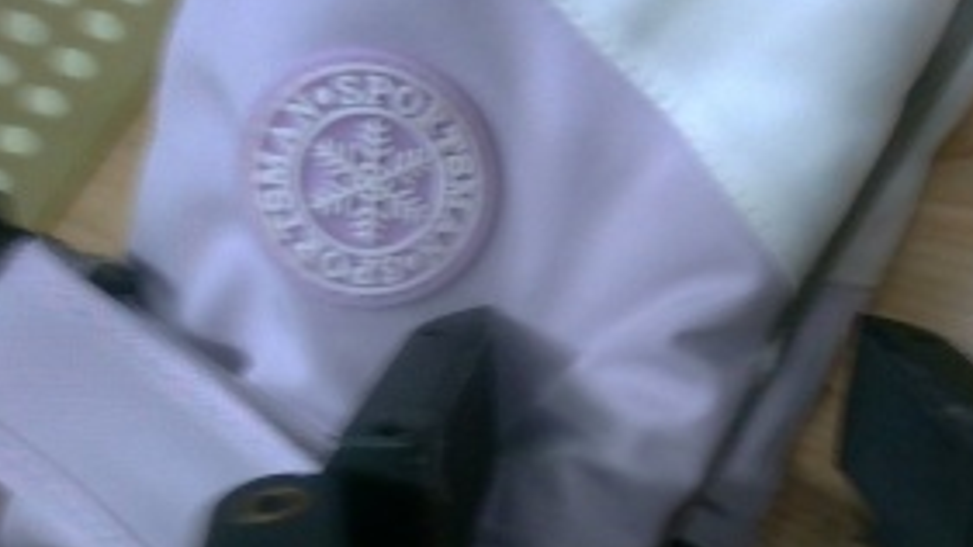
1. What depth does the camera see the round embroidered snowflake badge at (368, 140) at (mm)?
99mm
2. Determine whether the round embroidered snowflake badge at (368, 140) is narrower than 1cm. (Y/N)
N
